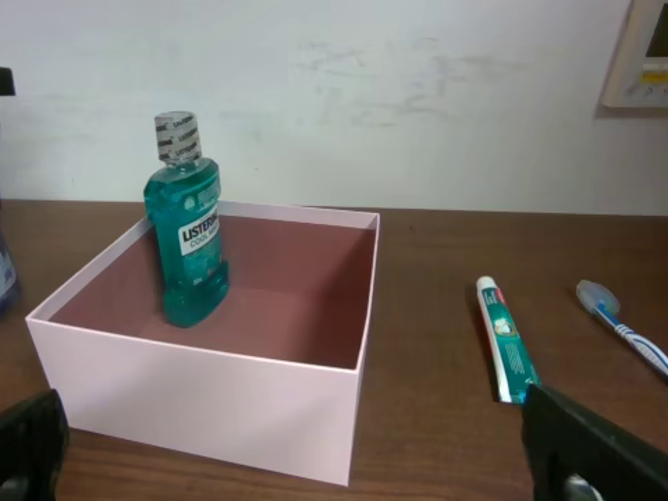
From the TCP, which is closer: the mouthwash bottle at 183,188 or the box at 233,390? box
